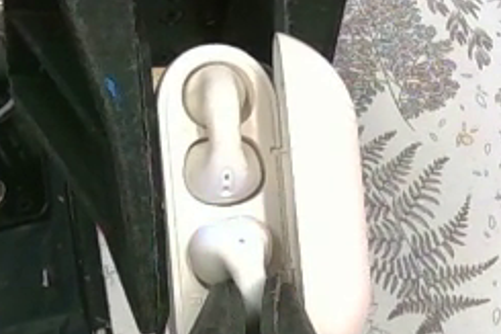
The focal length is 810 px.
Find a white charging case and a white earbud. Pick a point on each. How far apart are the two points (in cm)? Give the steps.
White charging case: at (301, 126), depth: about 14.5 cm
White earbud: at (225, 173), depth: about 15.4 cm
Gap in the image plane: about 1.6 cm
Depth gap = 15.4 - 14.5 = 0.9 cm
Total distance = sqrt(gap in the image plane^2 + depth gap^2) = sqrt(1.6^2 + 0.9^2) = 1.8 cm
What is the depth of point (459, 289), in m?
0.476
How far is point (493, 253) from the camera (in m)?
0.485
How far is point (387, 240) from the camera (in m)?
0.490
